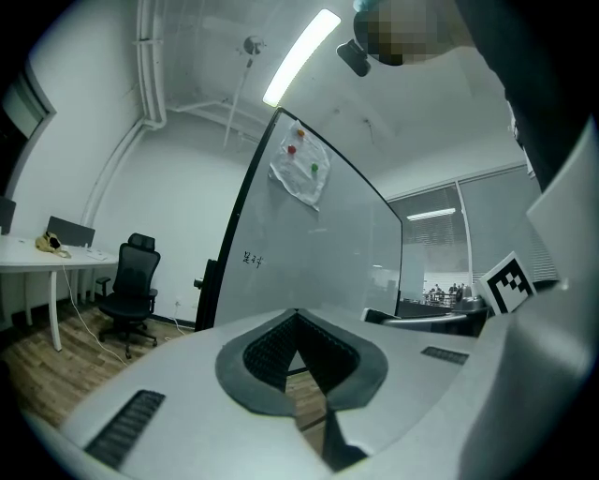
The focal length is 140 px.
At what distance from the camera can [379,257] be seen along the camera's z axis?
2.385 ft

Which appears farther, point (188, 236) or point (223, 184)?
point (223, 184)

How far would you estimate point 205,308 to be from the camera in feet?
0.81

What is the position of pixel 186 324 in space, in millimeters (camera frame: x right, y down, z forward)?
(-1591, 1202, 1539)

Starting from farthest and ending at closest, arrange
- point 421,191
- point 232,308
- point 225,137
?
point 225,137, point 421,191, point 232,308

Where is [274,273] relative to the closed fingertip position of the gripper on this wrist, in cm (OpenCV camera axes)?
(-6.8, 3.1, 25.0)

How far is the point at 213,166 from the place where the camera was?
6.390ft

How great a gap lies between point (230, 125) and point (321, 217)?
2.46m

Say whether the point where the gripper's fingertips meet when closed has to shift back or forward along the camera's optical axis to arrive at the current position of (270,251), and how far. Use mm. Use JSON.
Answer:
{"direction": "forward", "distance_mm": 247}

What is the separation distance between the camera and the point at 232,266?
300 millimetres

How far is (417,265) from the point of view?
1387 mm

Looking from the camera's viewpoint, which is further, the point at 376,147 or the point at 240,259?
the point at 376,147

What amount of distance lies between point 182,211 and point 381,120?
3.40m

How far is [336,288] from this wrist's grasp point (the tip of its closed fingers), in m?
0.42

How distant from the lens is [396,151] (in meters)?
1.85

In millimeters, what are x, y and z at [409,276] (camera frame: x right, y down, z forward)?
(1349, 425, 1426)

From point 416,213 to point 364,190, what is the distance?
4.793 feet

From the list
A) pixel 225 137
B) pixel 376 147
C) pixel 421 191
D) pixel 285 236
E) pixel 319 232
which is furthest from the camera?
pixel 376 147

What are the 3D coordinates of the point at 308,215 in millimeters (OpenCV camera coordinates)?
(33, -82, 440)

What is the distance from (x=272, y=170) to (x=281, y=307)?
15.12 inches

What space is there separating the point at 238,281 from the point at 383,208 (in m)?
0.91

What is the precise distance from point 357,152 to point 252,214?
305.3cm

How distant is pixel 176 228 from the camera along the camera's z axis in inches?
63.62

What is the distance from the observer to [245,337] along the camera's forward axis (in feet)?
0.20

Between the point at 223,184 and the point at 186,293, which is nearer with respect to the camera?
the point at 186,293

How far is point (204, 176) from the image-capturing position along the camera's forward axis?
186.3cm

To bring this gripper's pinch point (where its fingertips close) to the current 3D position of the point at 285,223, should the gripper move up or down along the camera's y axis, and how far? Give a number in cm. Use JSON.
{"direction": "up", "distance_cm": 10.2}
